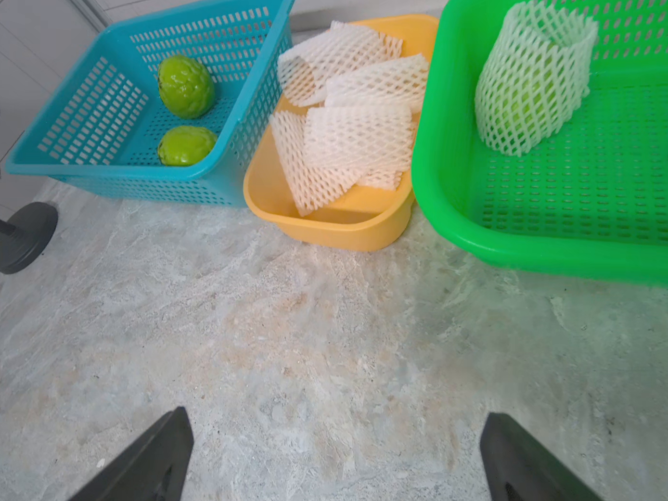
### Would the green basket at (664,193) remain out ahead of the end effector after it moves 10 cm forward?
Yes.

### What left-right shift would put the TCP in line with the green basket at (664,193)?
Right 25.6 cm.

